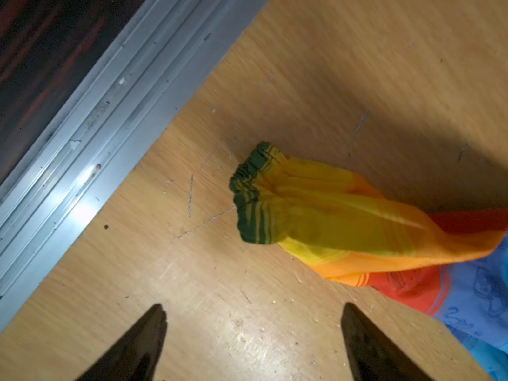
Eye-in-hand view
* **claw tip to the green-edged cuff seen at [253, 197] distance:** 5.7 cm.
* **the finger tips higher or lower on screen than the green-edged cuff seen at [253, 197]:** Lower.
